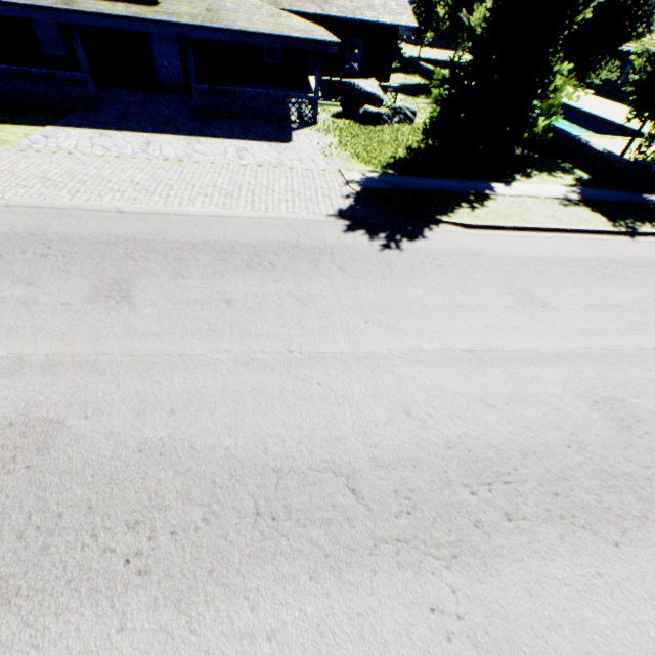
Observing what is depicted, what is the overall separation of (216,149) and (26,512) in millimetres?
11337

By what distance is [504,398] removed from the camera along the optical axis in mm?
4922

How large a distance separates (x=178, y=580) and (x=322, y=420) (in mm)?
2185

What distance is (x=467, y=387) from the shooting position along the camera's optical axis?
5000 millimetres

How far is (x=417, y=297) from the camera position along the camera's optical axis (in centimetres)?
646

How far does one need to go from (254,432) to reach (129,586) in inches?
70.6

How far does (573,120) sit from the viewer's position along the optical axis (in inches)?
1025

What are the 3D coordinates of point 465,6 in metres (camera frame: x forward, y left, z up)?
(24.00, -10.09, 23.51)

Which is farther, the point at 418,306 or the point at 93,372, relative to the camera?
the point at 418,306

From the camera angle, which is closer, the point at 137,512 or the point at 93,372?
the point at 137,512

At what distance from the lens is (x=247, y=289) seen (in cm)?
613

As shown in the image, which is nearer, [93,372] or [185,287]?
[93,372]

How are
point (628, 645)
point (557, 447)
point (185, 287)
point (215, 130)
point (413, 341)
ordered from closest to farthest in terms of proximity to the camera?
point (628, 645), point (557, 447), point (413, 341), point (185, 287), point (215, 130)

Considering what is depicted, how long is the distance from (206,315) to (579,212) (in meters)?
11.5

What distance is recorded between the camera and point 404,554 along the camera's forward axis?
11.1ft

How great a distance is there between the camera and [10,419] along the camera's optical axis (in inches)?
157

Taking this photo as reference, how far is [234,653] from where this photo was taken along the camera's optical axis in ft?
9.08

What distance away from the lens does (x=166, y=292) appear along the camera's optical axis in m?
5.86

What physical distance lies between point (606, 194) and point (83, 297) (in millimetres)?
15845

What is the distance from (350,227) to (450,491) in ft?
20.6

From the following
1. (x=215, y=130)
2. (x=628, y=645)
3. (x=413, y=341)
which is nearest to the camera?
(x=628, y=645)

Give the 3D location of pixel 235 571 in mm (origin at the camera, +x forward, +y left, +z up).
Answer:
(3154, 882, -2351)

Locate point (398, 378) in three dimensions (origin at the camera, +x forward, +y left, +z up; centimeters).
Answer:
(500, -109, -77)
